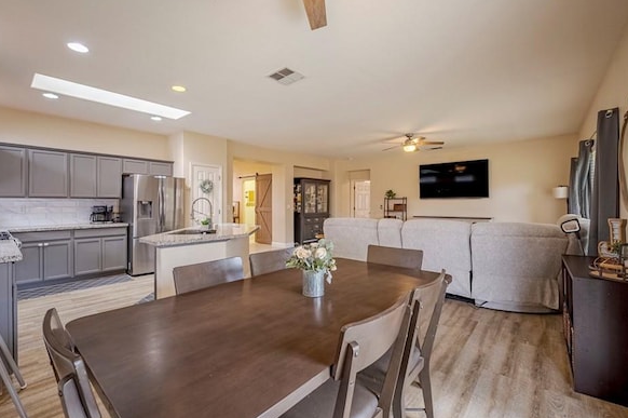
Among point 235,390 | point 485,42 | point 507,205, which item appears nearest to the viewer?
point 235,390

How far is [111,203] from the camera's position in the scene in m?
5.29

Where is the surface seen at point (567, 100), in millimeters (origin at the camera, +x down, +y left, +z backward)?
(-1505, -3515, -4214)

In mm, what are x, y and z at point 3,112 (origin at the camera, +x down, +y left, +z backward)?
(-1417, 4581, -4159)

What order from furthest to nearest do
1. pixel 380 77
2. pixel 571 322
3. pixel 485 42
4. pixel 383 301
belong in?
pixel 380 77
pixel 485 42
pixel 571 322
pixel 383 301

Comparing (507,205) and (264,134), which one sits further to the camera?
(507,205)

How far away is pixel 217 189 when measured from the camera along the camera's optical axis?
19.9ft

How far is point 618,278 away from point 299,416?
2.19m

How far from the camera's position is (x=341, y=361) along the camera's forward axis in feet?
2.84

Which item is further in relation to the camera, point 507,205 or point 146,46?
point 507,205

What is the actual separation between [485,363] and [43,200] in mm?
6283

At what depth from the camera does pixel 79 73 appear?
3.08 meters

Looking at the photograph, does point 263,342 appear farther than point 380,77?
No

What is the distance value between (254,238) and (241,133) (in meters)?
4.37

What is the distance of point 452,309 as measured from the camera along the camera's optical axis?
3.56 metres

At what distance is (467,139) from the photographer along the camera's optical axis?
6.63 meters

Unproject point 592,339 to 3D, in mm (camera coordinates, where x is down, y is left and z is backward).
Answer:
(855, -1821, -1978)

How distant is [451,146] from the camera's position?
7.33 meters

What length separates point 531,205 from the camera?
678cm

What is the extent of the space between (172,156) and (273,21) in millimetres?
4383

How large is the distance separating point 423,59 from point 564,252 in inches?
99.3

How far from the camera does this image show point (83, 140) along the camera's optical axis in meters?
4.84

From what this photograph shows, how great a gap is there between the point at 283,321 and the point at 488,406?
1563 mm
